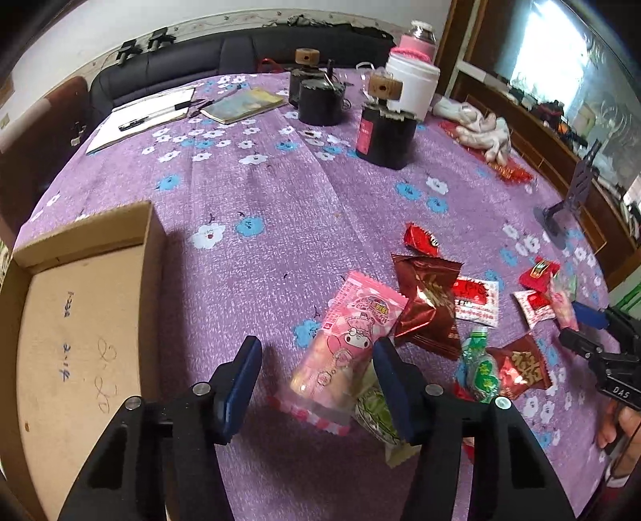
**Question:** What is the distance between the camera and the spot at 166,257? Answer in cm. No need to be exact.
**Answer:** It's 15 cm away.

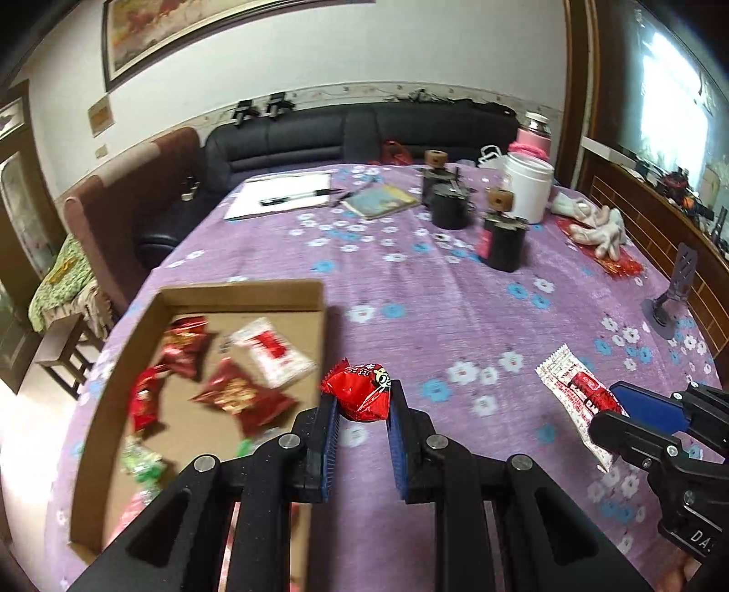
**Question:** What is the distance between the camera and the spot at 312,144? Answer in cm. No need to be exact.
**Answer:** It's 120 cm away.

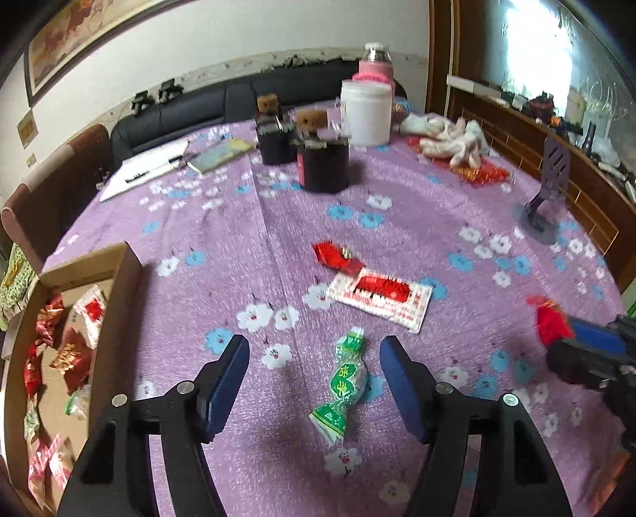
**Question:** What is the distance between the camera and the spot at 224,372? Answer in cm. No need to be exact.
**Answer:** It's 9 cm away.

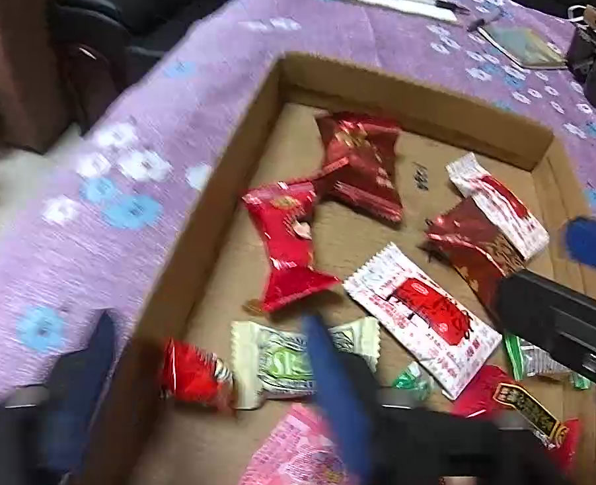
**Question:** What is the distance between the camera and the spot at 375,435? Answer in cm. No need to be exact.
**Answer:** It's 7 cm away.

